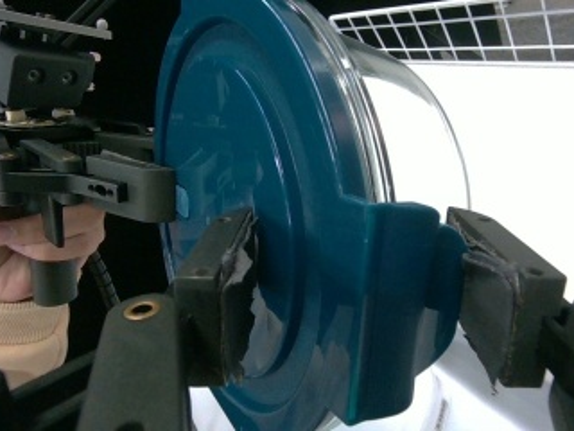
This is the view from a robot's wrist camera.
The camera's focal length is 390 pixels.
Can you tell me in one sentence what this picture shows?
A clear container with a shiny teal lid is tipped on its side between dark gripper jaws, with a person's hand near another gripper on the left.
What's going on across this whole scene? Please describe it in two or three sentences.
A round, see-through container with a glossy teal lid fills the middle of the view, with the worn black jaws of a gripper on either side of its rim. On the left, a hand in a light-coloured sleeve is by a second black gripper that reaches toward the lid. Behind them are a bright white surface, a white wire grid and a dark background.
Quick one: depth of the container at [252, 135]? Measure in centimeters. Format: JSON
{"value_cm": 9.8}
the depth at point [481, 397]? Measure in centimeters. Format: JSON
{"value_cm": 33.8}
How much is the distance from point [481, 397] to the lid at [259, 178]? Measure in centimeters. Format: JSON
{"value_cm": 34.8}
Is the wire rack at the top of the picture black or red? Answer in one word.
White.
